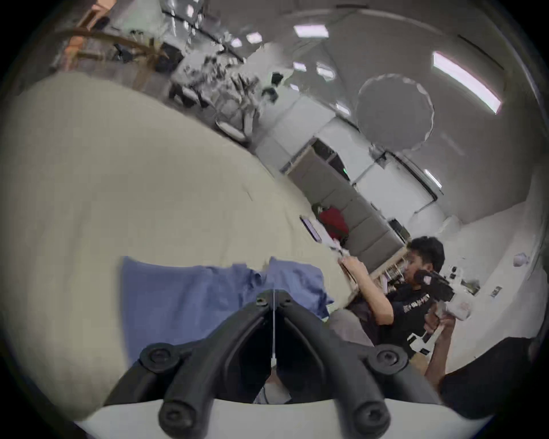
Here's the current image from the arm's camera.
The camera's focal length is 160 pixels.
**camera to pixel column 317, row 247 distance pls
[feet] Reply in plain English.**
The camera sees pixel column 317, row 247 at a depth of 2.4 feet.

**When you look at this photo, can you tell me which of the two, pixel column 274, row 145 or pixel column 348, row 326, is positioned farther away from the camera that took it? Reply in plain English.**
Out of pixel column 274, row 145 and pixel column 348, row 326, the one further from the camera is pixel column 274, row 145.

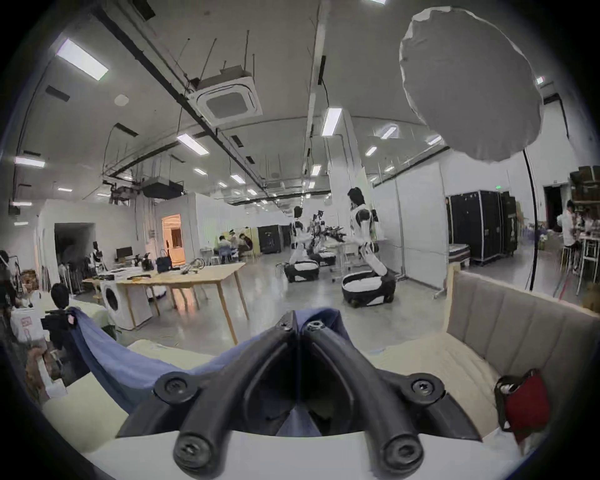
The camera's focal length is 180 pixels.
**camera to pixel column 231, row 293 distance pls
[feet] Reply in plain English.**
The camera sees pixel column 231, row 293 at a depth of 10.7 feet.

**When you look at this photo, can you tell me which of the two, pixel column 143, row 227 or pixel column 170, row 317, is positioned farther away from the camera that took it? Reply in plain English.**
Out of pixel column 143, row 227 and pixel column 170, row 317, the one further from the camera is pixel column 143, row 227.

